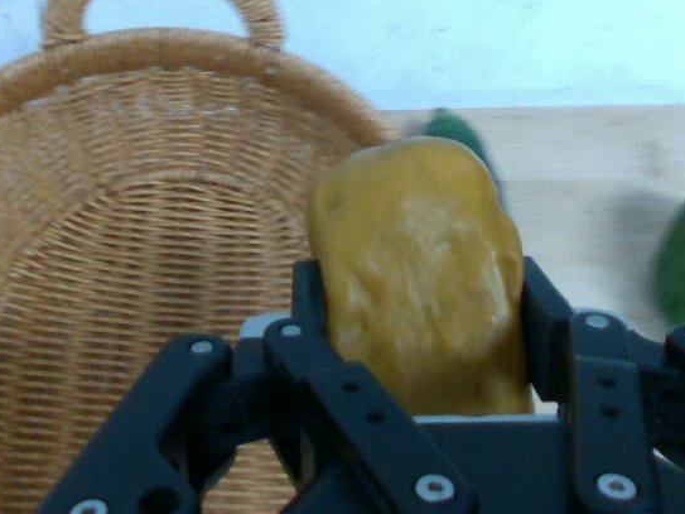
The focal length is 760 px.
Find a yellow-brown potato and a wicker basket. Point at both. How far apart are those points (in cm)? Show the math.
Yellow-brown potato: at (423, 275), depth: about 17.0 cm
Wicker basket: at (75, 263), depth: about 38.9 cm
Gap across the image: about 14.0 cm
Depth gap = 38.9 - 17.0 = 21.9 cm
Total distance = sqrt(gap across the image^2 + depth gap^2) = sqrt(14.0^2 + 21.9^2) = 26.0 cm
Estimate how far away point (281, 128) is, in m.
0.391
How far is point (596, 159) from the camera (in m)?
0.419
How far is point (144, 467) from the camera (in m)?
0.104
